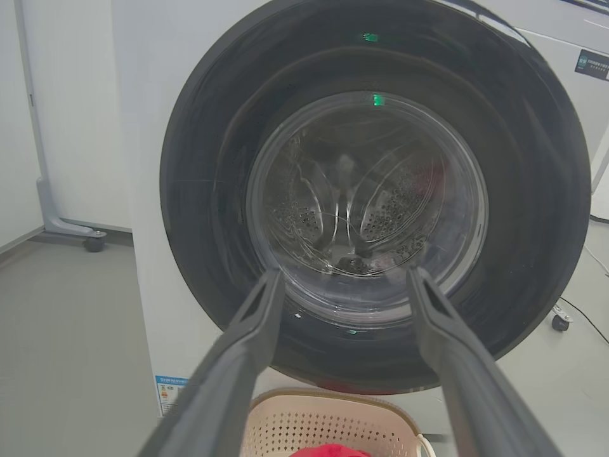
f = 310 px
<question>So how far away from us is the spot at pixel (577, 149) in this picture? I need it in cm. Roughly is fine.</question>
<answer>approximately 27 cm</answer>
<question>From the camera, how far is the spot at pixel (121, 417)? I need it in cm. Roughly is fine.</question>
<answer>approximately 52 cm</answer>
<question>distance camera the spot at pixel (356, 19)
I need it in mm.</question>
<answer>approximately 292 mm</answer>
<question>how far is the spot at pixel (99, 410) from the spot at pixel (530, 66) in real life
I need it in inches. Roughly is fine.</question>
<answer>approximately 30 in</answer>
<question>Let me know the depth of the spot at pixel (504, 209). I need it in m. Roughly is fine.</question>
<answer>approximately 0.33 m</answer>
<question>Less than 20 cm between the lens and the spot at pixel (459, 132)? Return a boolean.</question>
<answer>false</answer>
